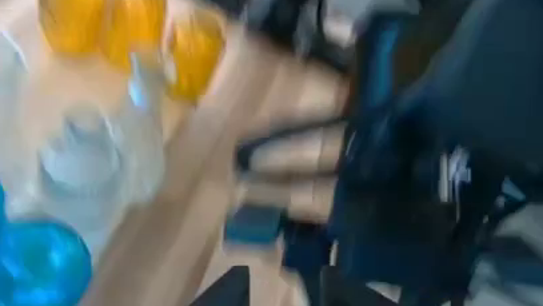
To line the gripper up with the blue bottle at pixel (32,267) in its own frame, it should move 14.1 cm to the left and 6.5 cm down.
